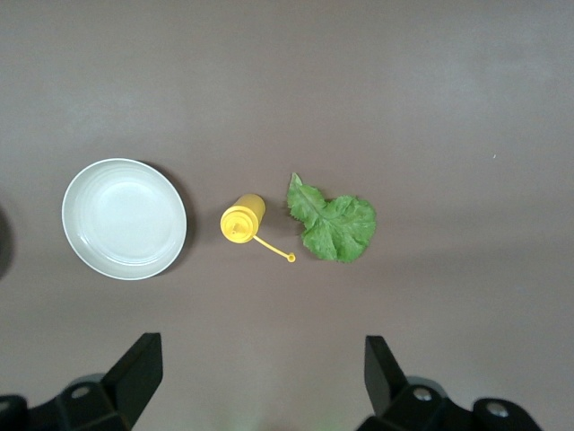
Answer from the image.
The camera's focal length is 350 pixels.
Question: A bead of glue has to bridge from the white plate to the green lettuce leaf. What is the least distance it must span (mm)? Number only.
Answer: 163

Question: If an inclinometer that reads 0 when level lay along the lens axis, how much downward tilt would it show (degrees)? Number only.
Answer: 78

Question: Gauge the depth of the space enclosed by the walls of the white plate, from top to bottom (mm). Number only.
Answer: 19

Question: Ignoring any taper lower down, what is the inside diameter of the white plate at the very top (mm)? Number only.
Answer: 185

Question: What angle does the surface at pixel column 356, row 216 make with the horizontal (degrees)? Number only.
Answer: 7

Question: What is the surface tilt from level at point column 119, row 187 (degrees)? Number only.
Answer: 4

